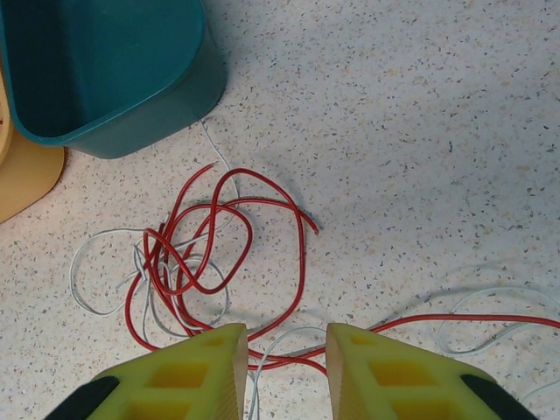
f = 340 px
Give me the depth of the teal bin at (157, 105).
A: 23.4 cm B: 53.1 cm C: 35.3 cm D: 80.0 cm
A
dist the teal bin at (157, 105) to the spot at pixel (54, 364)?
A: 11.3 cm B: 22.2 cm
B
The spot at pixel (55, 193) is how far from the camera?
A: 31.0 cm B: 61.5 cm
A
Does the spot at pixel (54, 364) appear deeper in the image than the spot at pixel (192, 84)?
A: Yes B: No
A
